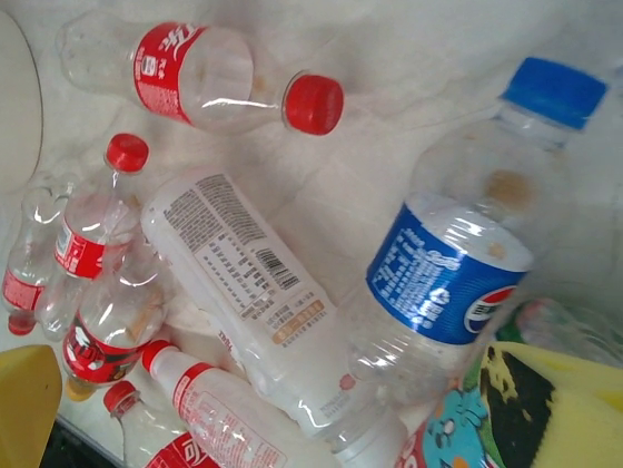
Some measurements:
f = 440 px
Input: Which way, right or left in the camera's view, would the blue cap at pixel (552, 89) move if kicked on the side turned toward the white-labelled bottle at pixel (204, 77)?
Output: right
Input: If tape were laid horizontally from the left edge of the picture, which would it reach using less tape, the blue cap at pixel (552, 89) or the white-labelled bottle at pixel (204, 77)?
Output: the white-labelled bottle
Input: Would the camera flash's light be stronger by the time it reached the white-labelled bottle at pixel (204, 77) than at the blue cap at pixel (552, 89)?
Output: no
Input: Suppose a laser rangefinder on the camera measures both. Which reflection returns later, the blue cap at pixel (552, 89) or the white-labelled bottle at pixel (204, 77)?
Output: the white-labelled bottle
